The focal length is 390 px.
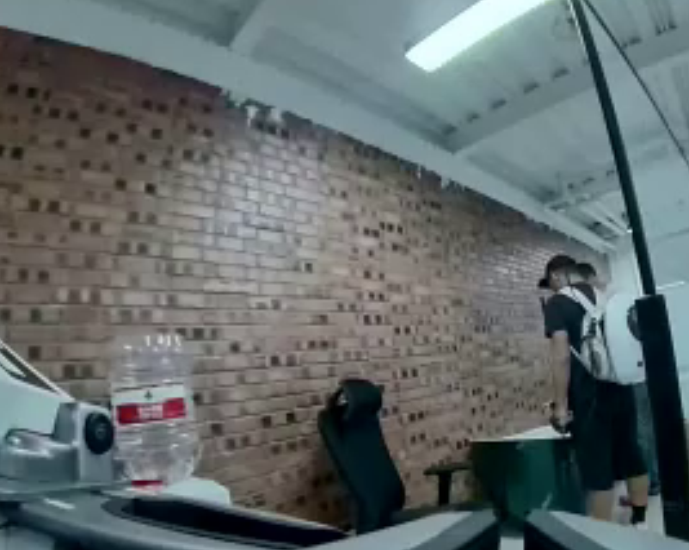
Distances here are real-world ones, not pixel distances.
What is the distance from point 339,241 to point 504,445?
1.28 metres

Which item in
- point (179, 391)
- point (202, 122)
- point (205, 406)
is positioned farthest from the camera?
point (202, 122)

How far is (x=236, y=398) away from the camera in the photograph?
145.4cm

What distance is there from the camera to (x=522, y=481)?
1.60m

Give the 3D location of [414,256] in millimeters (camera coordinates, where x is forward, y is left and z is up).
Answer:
(2155, -369, 102)

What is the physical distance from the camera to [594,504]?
1.16 meters

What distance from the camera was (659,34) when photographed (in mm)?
1510

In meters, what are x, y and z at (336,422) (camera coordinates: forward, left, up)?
(1.393, 0.049, -0.516)

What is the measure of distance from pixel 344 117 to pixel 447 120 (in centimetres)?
83.4

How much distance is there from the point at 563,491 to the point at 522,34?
235.6 centimetres

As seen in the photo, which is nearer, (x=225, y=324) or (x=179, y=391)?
(x=179, y=391)

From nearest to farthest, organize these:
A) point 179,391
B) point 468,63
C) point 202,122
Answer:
point 179,391 → point 202,122 → point 468,63

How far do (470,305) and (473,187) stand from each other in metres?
0.90

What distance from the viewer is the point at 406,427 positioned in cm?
181.2

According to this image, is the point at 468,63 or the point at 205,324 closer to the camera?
the point at 205,324

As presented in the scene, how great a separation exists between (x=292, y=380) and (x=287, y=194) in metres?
0.78

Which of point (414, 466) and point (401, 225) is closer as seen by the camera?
point (414, 466)

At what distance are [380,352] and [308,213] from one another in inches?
28.05

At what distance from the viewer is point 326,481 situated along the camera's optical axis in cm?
152.3

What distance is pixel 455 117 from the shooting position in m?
2.53

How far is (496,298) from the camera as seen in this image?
8.208ft

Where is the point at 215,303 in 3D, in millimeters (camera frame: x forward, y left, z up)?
(1514, 467, -95)

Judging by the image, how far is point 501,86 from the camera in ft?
7.22
